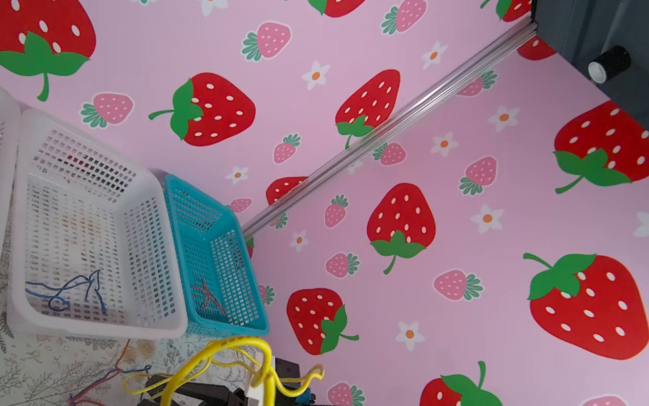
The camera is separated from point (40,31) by 49 centimeters.
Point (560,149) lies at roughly 83 centimeters from the camera.
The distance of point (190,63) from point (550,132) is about 77 centimeters.
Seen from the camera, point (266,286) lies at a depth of 102 centimeters.
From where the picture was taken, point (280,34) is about 68 centimeters away.
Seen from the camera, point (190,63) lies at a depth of 64 centimeters.
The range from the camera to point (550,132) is 85 centimeters.
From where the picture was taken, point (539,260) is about 77 centimeters away.
